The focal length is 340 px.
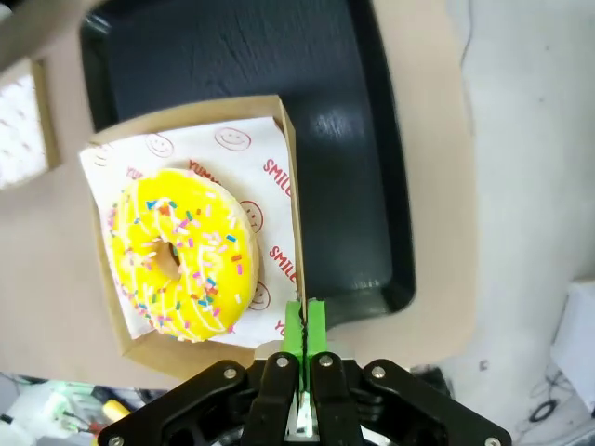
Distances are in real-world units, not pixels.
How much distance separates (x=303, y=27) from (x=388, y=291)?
279 millimetres

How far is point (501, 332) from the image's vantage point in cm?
139.8

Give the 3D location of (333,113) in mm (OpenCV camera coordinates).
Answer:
(33, -107, 298)

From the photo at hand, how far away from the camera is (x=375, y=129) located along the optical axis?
0.30 meters

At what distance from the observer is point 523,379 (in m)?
1.50

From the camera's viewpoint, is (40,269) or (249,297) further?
(40,269)

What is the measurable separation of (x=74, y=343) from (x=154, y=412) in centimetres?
48.0

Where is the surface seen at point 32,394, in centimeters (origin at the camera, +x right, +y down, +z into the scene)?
(-69.5, 43.0, 60.5)

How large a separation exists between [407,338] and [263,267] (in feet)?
0.96

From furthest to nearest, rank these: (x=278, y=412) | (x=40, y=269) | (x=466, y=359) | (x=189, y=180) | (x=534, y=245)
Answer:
(x=466, y=359) → (x=534, y=245) → (x=40, y=269) → (x=189, y=180) → (x=278, y=412)

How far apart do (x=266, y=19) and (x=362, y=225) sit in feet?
0.72

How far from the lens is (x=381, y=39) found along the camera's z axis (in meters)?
0.25

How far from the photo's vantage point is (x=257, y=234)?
147mm

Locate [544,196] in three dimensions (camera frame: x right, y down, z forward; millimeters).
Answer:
(1054, -144, 1171)

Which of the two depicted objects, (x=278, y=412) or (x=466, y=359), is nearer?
(x=278, y=412)

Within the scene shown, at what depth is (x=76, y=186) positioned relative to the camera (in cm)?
34.0

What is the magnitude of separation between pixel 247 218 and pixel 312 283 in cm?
22.7

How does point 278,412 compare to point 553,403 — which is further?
point 553,403

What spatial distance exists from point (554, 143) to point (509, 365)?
3.812 feet

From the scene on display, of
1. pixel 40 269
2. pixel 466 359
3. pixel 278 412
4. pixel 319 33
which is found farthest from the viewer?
pixel 466 359

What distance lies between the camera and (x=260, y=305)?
162 mm

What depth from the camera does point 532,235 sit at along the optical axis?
1228mm

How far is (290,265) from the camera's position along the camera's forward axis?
0.15m
